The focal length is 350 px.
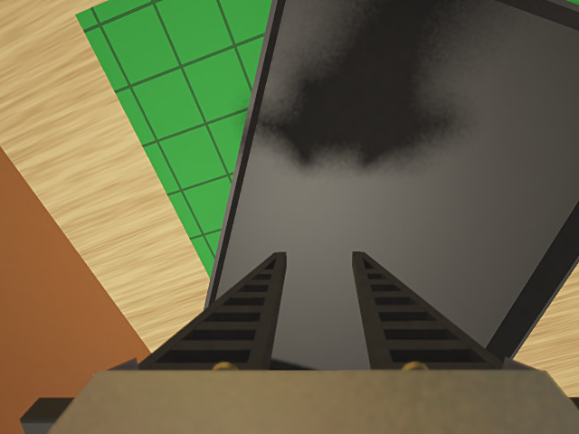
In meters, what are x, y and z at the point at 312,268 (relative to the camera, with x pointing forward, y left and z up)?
(0.239, -0.017, -0.035)

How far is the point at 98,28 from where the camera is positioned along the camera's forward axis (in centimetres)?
20.0

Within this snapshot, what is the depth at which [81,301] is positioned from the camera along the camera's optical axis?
1.415 metres

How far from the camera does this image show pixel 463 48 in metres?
0.179

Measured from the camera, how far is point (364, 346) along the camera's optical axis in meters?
0.260

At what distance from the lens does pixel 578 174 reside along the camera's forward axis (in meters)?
0.196

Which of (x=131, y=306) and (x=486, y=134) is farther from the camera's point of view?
(x=131, y=306)

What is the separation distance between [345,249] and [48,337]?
1.692 m

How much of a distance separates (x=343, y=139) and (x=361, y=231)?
0.199ft

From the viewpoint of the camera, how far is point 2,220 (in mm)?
1311

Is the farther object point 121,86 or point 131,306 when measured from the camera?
point 131,306

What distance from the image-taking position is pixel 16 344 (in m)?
1.532

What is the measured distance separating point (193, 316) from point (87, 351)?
60.23 inches

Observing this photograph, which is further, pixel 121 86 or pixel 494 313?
pixel 494 313

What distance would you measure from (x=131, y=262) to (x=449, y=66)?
0.792 ft

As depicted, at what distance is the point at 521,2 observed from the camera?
0.160m

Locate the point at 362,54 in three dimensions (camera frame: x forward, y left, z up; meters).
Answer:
(0.186, -0.040, 0.088)

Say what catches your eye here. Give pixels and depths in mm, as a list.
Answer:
- tray [437, 159]: 202 mm
